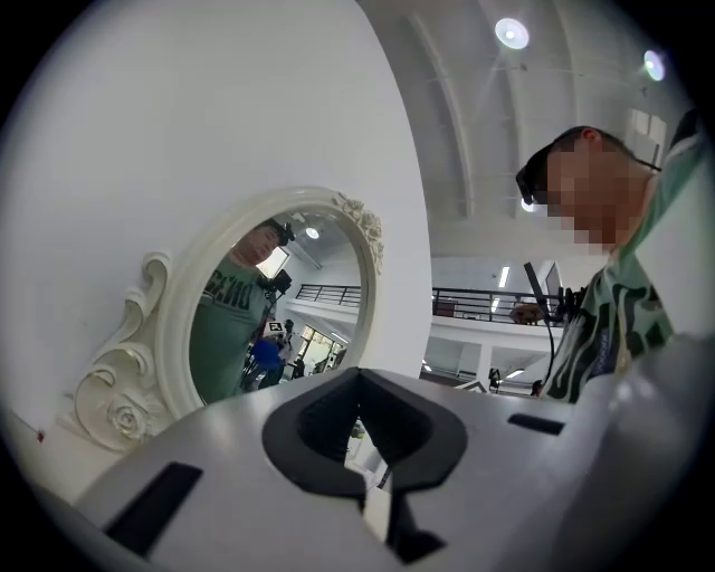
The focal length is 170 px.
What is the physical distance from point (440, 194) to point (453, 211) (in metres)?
0.637

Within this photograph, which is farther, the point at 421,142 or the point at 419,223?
the point at 421,142

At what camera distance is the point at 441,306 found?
409.5 centimetres

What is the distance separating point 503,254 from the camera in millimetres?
4442

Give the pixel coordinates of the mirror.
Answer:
[274, 301]

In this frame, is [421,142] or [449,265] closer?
[421,142]

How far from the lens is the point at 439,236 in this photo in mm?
5057

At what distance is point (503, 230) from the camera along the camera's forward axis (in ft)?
13.280

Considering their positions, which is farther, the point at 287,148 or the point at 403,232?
the point at 403,232

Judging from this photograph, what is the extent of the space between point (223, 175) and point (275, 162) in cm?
11.2

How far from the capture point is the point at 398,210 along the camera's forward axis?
809mm

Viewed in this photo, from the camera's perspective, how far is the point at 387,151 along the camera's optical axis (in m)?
0.704

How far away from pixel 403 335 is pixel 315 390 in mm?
932

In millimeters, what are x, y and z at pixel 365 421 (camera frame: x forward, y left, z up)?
(94, -5, -91)

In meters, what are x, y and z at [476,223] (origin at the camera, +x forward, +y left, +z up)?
(4.307, -3.565, 1.856)

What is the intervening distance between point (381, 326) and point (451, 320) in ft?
11.884

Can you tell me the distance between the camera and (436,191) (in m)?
4.165

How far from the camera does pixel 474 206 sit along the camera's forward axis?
4037 millimetres
